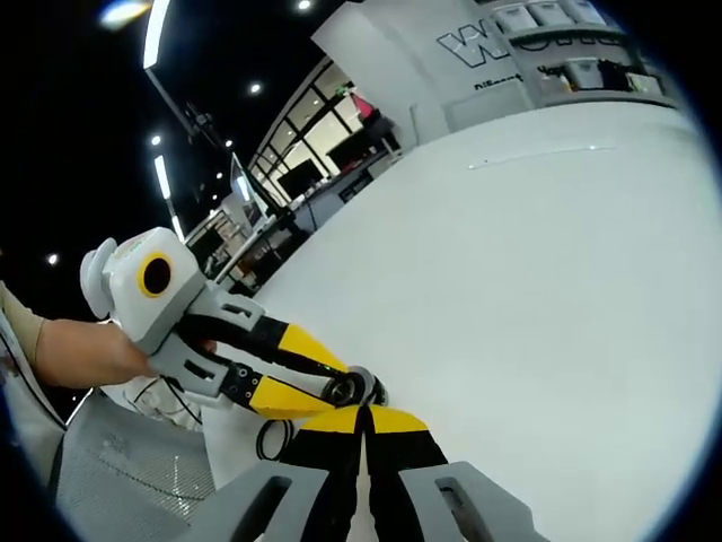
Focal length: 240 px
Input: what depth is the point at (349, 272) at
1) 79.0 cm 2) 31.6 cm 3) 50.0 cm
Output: 2)
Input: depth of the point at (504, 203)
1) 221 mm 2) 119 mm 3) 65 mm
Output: 1)
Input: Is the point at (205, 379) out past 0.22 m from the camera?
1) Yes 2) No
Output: 2)
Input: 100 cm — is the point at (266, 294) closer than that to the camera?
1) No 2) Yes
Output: 2)
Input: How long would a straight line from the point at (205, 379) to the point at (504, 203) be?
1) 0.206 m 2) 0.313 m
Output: 2)
